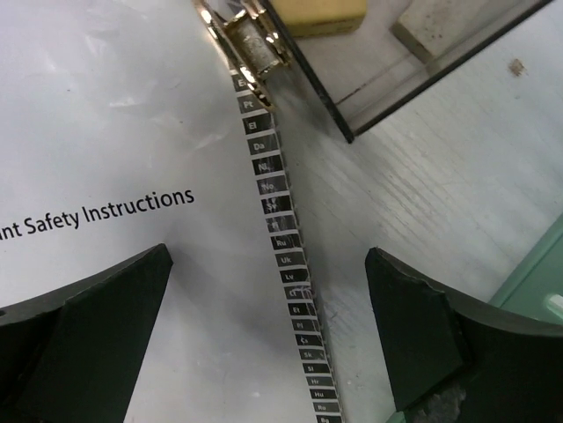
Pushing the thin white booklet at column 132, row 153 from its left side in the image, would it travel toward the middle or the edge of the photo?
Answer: The middle
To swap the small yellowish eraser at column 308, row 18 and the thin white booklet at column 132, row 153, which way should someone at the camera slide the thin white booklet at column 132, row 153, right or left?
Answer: Right
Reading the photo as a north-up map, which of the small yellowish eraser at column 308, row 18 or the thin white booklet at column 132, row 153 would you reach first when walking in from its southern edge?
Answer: The thin white booklet
